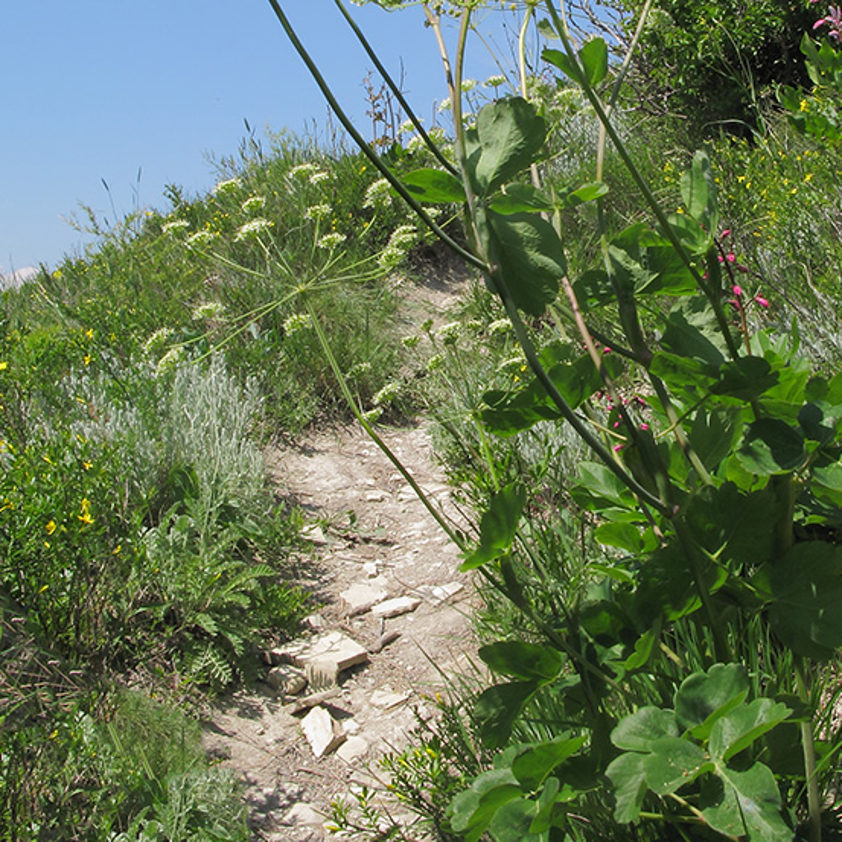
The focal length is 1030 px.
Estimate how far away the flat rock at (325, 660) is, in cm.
366.2
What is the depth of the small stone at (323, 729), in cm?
330.3
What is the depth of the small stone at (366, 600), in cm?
410.9
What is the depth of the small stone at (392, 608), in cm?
400.4
